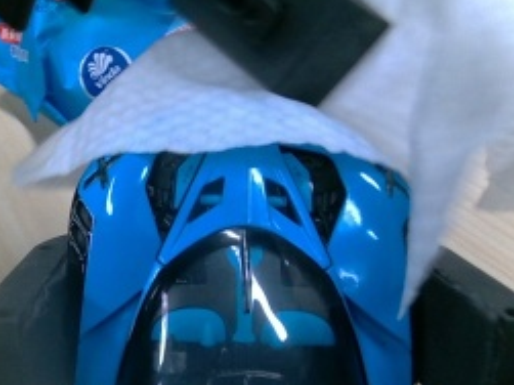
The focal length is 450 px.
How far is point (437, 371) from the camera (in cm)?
7.7
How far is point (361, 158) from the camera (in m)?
0.08
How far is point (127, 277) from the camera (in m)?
0.07
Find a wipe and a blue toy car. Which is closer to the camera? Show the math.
Wipe: pixel (435, 80), depth ≈ 9.0 cm
Blue toy car: pixel (244, 383), depth ≈ 6.8 cm
Depths: 6.8 < 9.0
Closer to the camera: blue toy car
